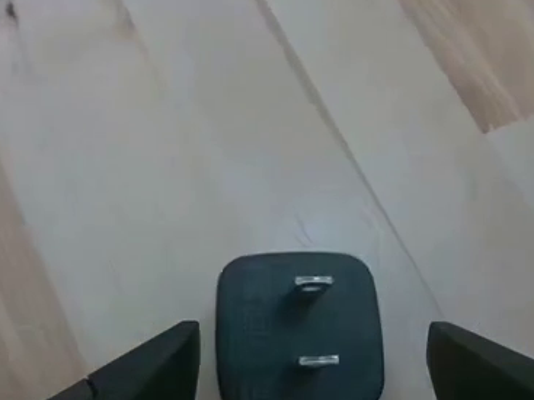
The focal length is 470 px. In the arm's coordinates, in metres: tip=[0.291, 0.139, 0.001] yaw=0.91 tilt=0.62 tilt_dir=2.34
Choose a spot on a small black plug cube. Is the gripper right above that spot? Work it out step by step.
Small black plug cube: at (300, 335)
Spot straight below the gripper: (315, 337)
Error right in the picture ≈ -0.007 m
Error up in the picture ≈ -0.001 m
Picture right, in the arm's axes = (cos(yaw), sin(yaw)) = (cos(0.91), sin(0.91)) = (0.614, 0.790)
Picture up, in the arm's axes = (-sin(yaw), cos(yaw)) = (-0.790, 0.614)
Move = error right × picture right + error up × picture up = -0.007 × (0.614, 0.790) + (-0.001) × (-0.790, 0.614) = (-0.004, -0.006) m
New position = tip + move = (0.291, 0.139) + (-0.004, -0.006) = (0.287, 0.133) m
Length of the move = √((-0.004)² + (-0.006)²) = 0.007 m
Lined up (within 0.02 m)? 0.007 < 0.02, so yes
